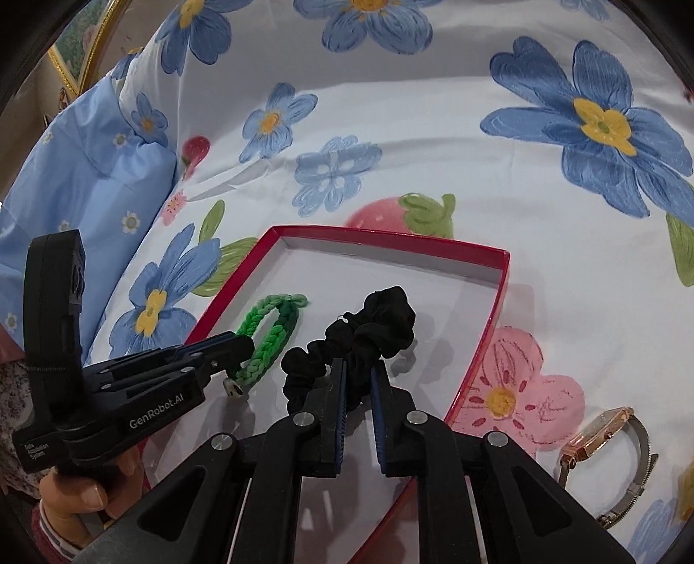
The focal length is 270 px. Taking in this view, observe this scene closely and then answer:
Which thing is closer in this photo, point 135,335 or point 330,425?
point 330,425

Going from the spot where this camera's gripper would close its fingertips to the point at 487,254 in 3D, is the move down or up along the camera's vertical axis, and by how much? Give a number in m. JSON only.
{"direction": "up", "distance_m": 0.059}

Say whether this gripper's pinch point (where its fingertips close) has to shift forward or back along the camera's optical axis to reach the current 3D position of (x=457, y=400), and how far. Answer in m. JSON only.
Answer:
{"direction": "back", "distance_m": 0.037}

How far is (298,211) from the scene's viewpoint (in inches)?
10.60

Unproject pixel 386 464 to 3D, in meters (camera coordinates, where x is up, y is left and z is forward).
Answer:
(-0.045, -0.009, 0.062)

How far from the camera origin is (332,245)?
20.9cm

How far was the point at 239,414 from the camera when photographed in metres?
0.168

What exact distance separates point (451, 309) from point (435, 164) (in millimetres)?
130

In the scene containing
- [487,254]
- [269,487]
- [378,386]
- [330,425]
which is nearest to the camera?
[269,487]

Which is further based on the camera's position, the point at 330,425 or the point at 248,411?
the point at 248,411

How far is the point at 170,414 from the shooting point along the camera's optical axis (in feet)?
0.298

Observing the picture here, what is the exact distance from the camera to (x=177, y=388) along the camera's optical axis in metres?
0.098

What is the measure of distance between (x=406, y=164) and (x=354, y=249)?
96 millimetres

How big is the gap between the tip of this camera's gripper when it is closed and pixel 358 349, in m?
0.011

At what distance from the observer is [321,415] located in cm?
8.1

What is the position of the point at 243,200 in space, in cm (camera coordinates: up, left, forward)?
(12.8, 14.3, 31.5)

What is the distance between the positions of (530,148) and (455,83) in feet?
0.425

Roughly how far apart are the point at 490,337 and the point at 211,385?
208 mm

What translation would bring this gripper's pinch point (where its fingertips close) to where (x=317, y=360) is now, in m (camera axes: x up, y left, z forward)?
(0.002, 0.020, 0.013)

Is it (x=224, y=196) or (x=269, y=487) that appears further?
(x=224, y=196)

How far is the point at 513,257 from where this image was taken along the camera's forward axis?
0.452ft

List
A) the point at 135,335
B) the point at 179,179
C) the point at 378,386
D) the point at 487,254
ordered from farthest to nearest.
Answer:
1. the point at 179,179
2. the point at 135,335
3. the point at 487,254
4. the point at 378,386

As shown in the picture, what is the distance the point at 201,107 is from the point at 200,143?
0.278ft

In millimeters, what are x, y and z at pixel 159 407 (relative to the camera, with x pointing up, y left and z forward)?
(-47, 83, 86)

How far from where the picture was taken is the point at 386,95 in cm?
24.5

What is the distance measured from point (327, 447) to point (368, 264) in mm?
139

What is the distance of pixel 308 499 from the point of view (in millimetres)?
115
